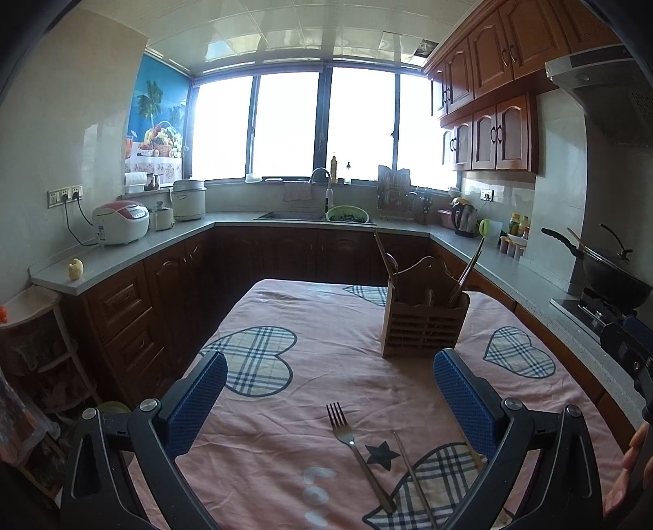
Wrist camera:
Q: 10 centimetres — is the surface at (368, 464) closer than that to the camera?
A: No
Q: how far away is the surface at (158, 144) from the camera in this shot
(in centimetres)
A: It's about 154.3 centimetres away.
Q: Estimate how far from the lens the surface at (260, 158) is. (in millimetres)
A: It's roughly 1995 millimetres from the lens.
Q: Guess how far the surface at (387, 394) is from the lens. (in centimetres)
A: The surface at (387, 394) sits about 37.0 centimetres away.
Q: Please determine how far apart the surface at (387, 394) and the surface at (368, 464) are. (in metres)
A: approx 0.138 metres
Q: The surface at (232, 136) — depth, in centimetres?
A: Close to 192.6 centimetres.
